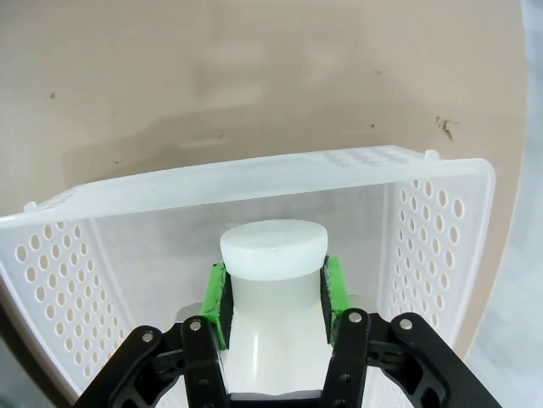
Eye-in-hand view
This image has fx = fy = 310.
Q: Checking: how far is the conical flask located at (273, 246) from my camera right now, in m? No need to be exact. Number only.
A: 0.13
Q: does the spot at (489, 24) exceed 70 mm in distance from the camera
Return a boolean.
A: True
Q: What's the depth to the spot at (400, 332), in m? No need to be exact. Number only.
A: 0.09
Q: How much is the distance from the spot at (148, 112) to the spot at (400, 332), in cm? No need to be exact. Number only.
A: 15
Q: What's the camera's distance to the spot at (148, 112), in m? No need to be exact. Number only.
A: 0.15
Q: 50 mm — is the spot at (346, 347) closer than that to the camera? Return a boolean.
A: False
